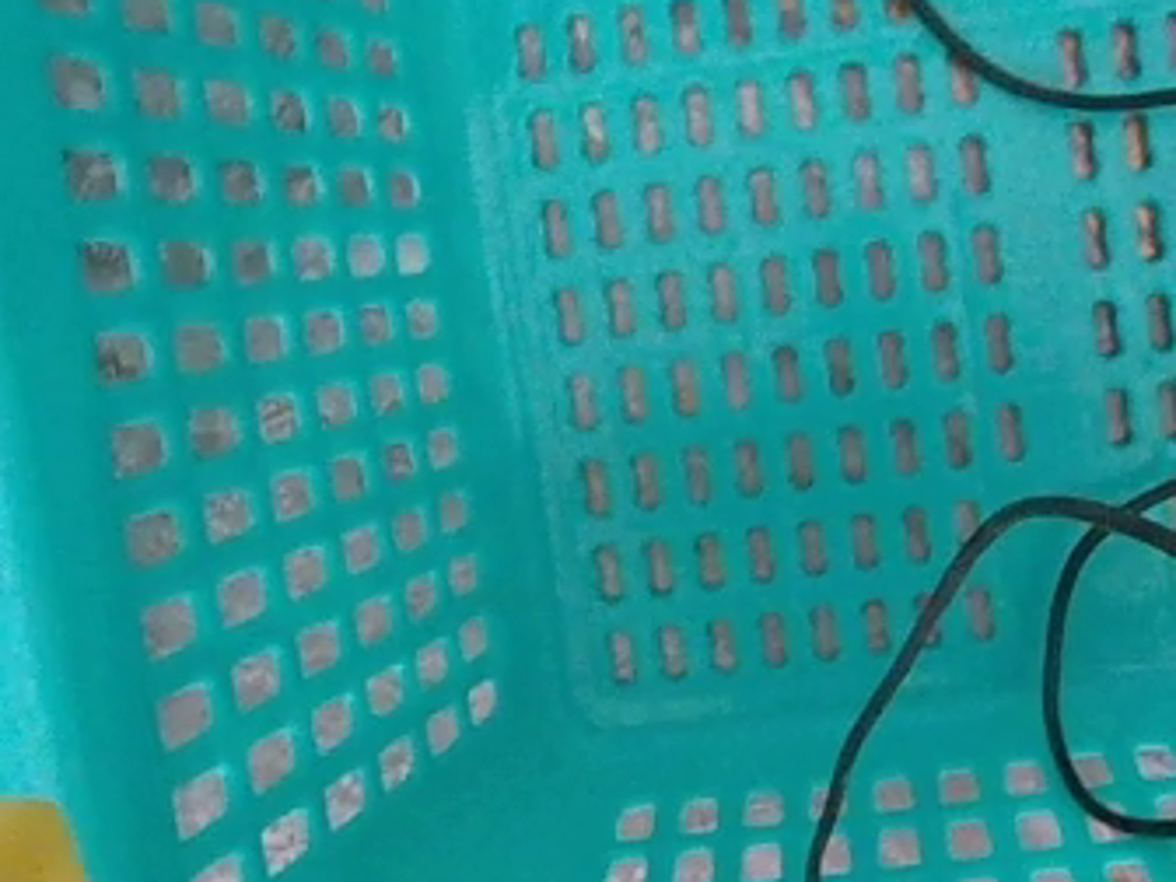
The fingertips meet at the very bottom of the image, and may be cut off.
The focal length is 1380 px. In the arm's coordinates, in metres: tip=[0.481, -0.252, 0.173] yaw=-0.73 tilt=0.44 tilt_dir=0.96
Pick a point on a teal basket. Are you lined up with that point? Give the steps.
Teal basket: pixel (474, 327)
Spot straight below the gripper: (811, 556)
Gap right in the picture ≈ -0.057 m
Gap up in the picture ≈ 0.039 m
Picture right, in the arm's axes = (cos(yaw), sin(yaw)) = (cos(-0.73), sin(-0.73)) = (0.745, -0.667)
Picture up, in the arm's axes = (-sin(yaw), cos(yaw)) = (0.667, 0.745)
Move = gap right · picture right + gap up · picture up = -0.057 · (0.745, -0.667) + 0.039 · (0.667, 0.745) = (-0.016, 0.067) m
Goal = tip + move = (0.481, -0.252) + (-0.016, 0.067) = (0.465, -0.185) m
Distance to move = √((-0.016)² + 0.067²) = 0.069 m
Lined up (within 0.02 m)? 0.069 ≥ 0.02, so no
